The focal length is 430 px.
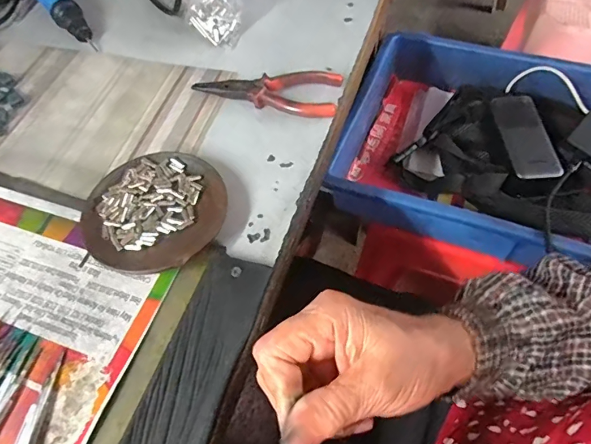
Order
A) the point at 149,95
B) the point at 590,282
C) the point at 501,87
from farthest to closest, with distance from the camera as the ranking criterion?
1. the point at 501,87
2. the point at 149,95
3. the point at 590,282

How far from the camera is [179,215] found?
13.68 inches

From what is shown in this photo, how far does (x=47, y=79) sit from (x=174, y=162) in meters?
0.217

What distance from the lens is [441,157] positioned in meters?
0.552

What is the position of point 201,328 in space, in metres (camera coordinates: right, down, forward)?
(-0.065, 0.074, 0.294)

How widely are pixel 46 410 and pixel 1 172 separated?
231 millimetres

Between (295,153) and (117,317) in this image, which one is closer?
(117,317)

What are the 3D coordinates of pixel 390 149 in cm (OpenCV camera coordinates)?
(13.3, -10.1, 59.7)

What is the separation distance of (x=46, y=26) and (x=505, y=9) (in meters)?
1.629

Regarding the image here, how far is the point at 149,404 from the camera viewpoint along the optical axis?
0.889 feet

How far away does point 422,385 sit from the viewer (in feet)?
0.696

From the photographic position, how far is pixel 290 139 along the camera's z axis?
1.298 ft

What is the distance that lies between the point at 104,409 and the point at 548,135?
0.558 meters

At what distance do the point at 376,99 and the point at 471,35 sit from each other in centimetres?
132.2

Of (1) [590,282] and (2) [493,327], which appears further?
(1) [590,282]

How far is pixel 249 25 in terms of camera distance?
487 mm

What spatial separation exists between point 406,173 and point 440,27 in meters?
1.395

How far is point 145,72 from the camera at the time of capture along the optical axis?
0.463m

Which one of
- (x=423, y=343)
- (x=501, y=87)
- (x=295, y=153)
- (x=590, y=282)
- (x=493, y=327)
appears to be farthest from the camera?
(x=501, y=87)

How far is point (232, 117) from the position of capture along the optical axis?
0.416 m

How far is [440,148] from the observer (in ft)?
1.813

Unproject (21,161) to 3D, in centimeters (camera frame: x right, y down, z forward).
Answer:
(-25.6, -5.6, 40.0)

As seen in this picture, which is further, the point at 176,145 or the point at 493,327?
the point at 176,145
